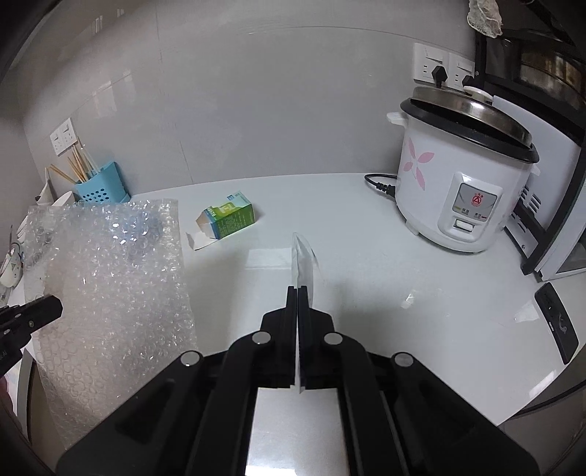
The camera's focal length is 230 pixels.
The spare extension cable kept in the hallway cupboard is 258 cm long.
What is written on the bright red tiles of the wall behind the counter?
The wall tiles are grey, not bright red, and no writing can be seen on them.
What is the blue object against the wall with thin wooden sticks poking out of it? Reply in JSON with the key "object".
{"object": "utensil holder"}
If I drew a straight line from the surface at (462,289) to the white rice cooker at (462,182), how long would it be, in centimetres?
15.7 centimetres
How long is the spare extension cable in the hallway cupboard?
The spare extension cable is 258 cm long.
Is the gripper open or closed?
It looks closed.
